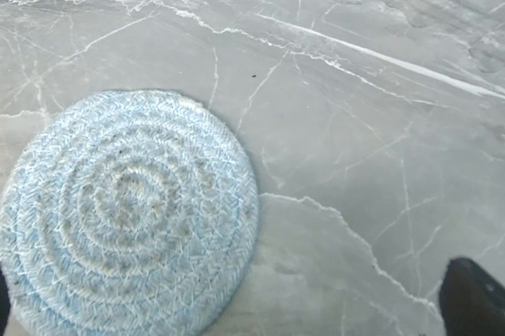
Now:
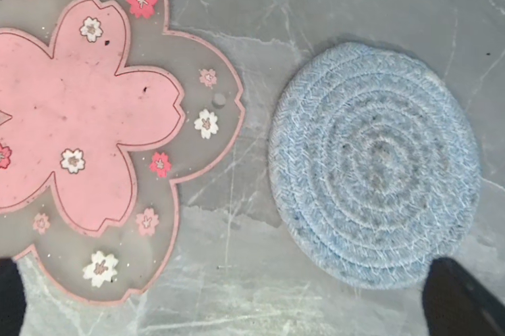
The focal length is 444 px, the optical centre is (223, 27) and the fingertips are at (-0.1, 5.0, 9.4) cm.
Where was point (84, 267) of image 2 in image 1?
out of view
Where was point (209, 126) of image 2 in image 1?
out of view
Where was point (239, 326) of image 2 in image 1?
out of view
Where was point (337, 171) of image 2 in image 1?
[75, 216]
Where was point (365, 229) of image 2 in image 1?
[110, 279]
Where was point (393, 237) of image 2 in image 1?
[149, 282]
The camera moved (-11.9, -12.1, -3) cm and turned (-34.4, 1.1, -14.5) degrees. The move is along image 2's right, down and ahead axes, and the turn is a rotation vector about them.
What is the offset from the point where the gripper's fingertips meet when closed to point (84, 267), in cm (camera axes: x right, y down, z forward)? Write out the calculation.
Same point in image 1: out of view, so can't triangulate
Depth by eye ~ 19.6 cm
Right of the camera ~ -6.1 cm
Down from the camera ~ 9.9 cm
From the fingertips = (right, down, depth) - fingertips = (-6.1, 9.9, 19.6) - (-0.1, 5.0, 9.4) = (-6.0, 4.9, 10.2) cm
Would the fingertips close on that exact spot? no
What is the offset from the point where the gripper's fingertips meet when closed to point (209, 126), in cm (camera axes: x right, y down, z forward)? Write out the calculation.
Same point in image 1: out of view, so can't triangulate
Depth by eye ~ 21.2 cm
Right of the camera ~ -0.7 cm
Down from the camera ~ 4.4 cm
From the fingertips = (right, down, depth) - fingertips = (-0.7, 4.4, 21.2) - (-0.1, 5.0, 9.4) = (-0.6, -0.6, 11.8) cm
Would the fingertips close on that exact spot? no
